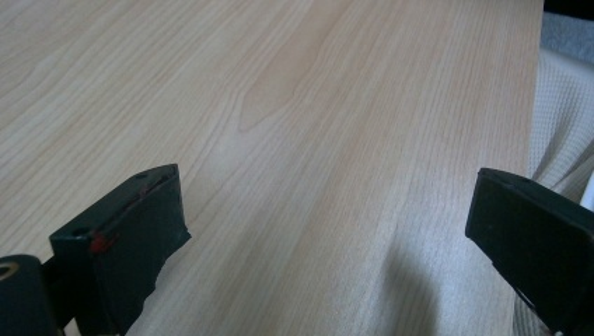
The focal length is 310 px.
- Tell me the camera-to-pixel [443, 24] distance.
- roughly 0.189 meters
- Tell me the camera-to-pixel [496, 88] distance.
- roughly 0.161 meters
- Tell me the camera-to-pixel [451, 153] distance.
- roughly 0.140 meters
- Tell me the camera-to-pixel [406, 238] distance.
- roughly 0.120 meters
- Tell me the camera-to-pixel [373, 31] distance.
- roughly 0.186 meters
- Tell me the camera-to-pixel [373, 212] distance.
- roughly 0.125 meters
